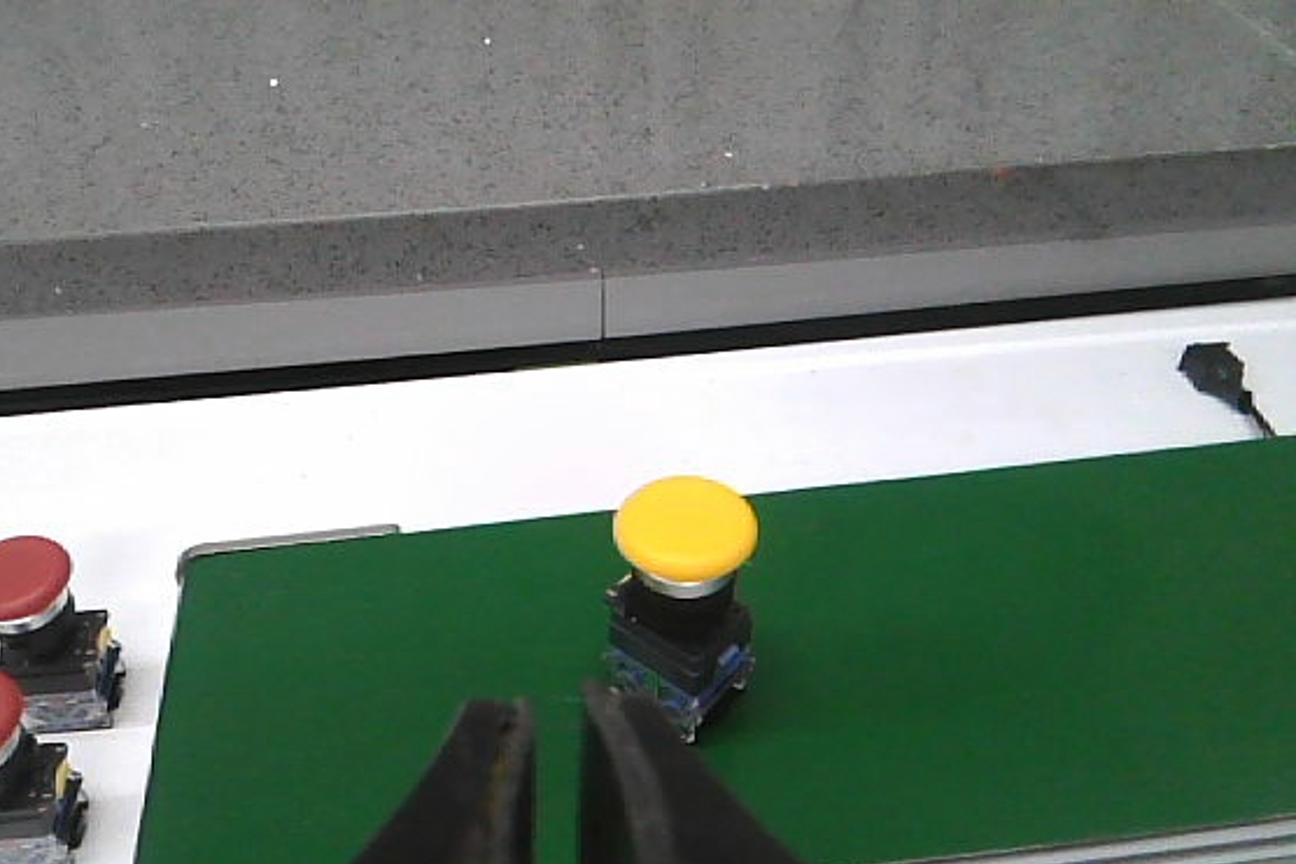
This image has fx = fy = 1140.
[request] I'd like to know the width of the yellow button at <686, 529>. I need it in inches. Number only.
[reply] 1.5
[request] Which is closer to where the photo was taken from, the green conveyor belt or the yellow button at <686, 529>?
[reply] yellow button
